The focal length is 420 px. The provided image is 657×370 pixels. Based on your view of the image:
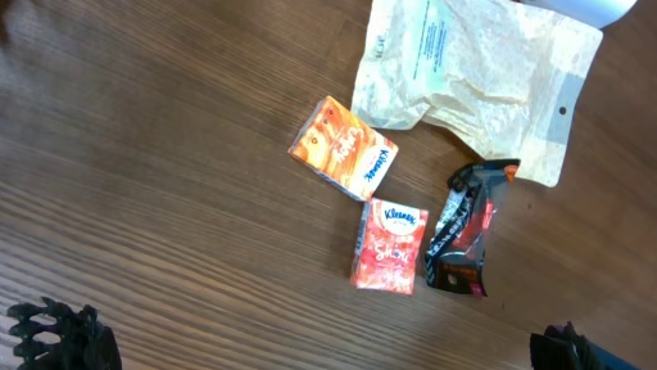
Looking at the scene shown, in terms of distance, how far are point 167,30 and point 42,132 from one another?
112mm

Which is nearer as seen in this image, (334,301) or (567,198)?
(334,301)

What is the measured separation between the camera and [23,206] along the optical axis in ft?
0.92

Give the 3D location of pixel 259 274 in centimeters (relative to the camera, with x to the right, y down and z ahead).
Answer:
(-5.5, 7.2, 33.4)

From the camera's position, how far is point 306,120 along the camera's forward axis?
13.57 inches

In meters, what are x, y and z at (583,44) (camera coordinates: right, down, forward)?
(0.243, -0.134, 0.399)

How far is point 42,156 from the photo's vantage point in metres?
0.28

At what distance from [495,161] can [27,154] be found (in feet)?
1.22

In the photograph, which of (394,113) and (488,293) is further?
(488,293)

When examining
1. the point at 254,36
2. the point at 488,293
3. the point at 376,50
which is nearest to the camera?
the point at 254,36

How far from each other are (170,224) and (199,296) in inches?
2.37

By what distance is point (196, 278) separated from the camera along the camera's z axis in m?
0.32

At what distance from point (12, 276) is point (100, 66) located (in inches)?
6.15

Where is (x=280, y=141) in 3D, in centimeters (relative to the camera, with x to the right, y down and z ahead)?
(-3.9, -3.4, 33.8)

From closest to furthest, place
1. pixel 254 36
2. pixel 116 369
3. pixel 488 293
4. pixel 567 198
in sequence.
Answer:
1. pixel 116 369
2. pixel 254 36
3. pixel 488 293
4. pixel 567 198

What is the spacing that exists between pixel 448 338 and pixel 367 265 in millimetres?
133

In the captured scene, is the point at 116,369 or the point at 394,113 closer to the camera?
the point at 116,369

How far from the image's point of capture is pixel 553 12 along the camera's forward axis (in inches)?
15.48

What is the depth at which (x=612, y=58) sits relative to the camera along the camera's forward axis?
0.46 metres

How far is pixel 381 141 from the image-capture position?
13.18 inches

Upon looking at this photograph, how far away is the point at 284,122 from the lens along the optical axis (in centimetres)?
33.8

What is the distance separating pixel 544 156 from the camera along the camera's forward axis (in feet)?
1.31

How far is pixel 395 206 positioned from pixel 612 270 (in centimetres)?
31.1
